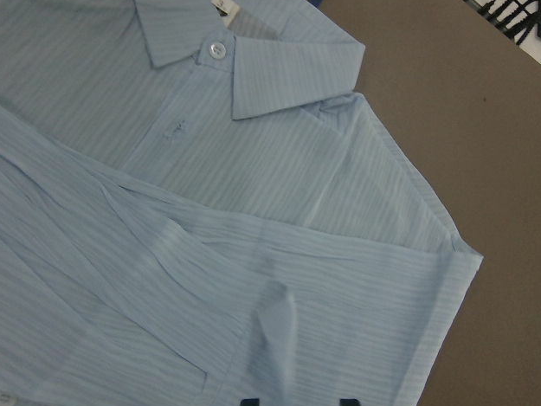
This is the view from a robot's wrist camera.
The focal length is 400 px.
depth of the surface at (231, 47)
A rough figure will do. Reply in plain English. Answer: The distance from the camera to the surface at (231, 47) is 30 centimetres.
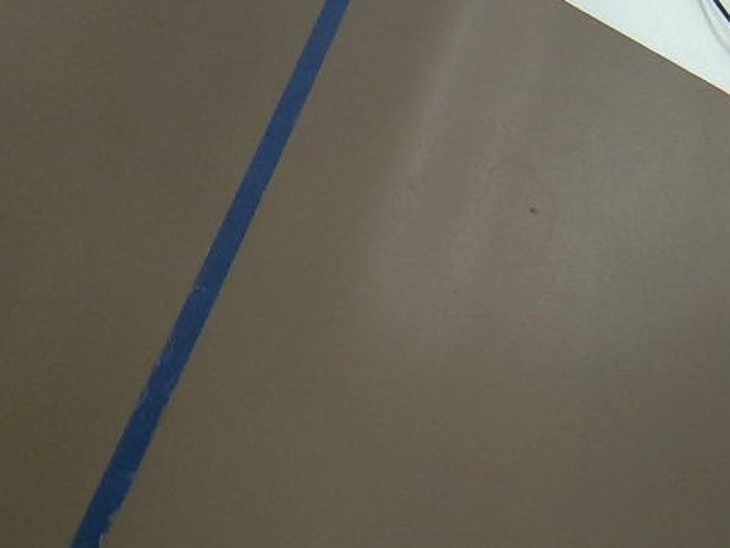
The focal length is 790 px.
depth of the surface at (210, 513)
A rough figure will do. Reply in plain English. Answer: The distance from the camera to the surface at (210, 513) is 29 centimetres.
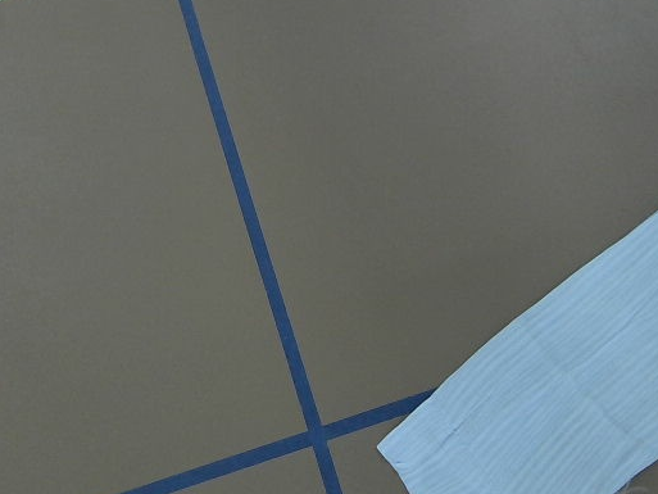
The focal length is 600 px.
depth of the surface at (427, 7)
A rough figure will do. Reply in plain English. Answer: The distance from the camera to the surface at (427, 7) is 47 centimetres.
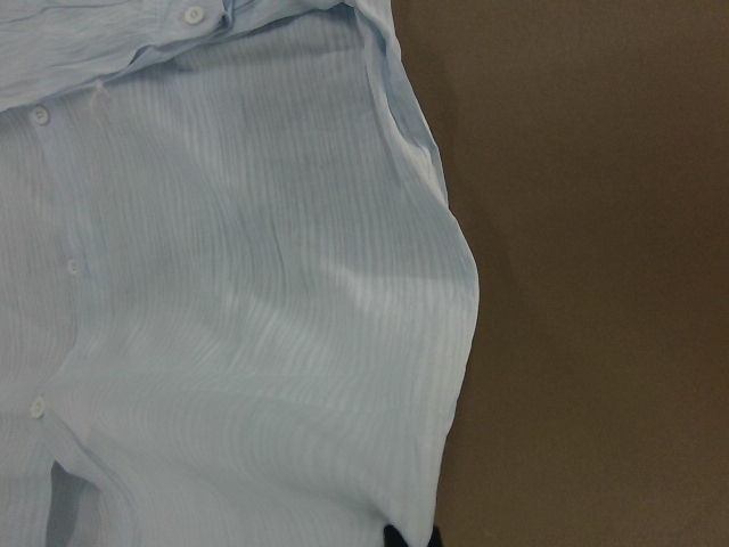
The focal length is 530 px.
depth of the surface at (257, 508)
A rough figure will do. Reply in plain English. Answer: The distance from the camera to the surface at (257, 508) is 29 centimetres.
